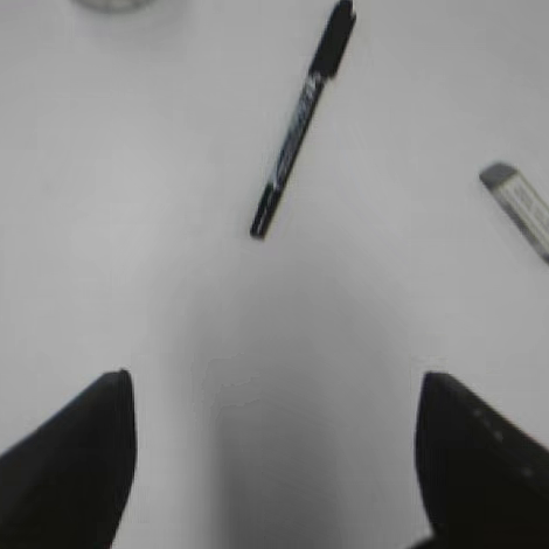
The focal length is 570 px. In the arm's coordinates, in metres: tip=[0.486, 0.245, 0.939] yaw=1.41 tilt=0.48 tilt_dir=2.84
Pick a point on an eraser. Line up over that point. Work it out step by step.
Eraser: at (530, 213)
Where the gripper would land: (242, 359)
Gap right in the image: about 0.147 m
Gap up in the image: about 0.075 m
Image right, in the arm's axes = (cos(yaw), sin(yaw)) = (cos(1.41), sin(1.41)) = (0.160, 0.987)
Image up, in the arm's axes = (-sin(yaw), cos(yaw)) = (-0.987, 0.160)
Move = gap right * image right + gap up * image up = 0.147 * (0.160, 0.987) + 0.075 * (-0.987, 0.160) = (-0.051, 0.157) m
Target = tip + move = (0.486, 0.245) + (-0.051, 0.157) = (0.435, 0.402) m
Length of the move = sqrt((-0.051)^2 + 0.157^2) = 0.165 m
Lined up to begin with (within 0.02 m)? 0.165 >= 0.02, so no
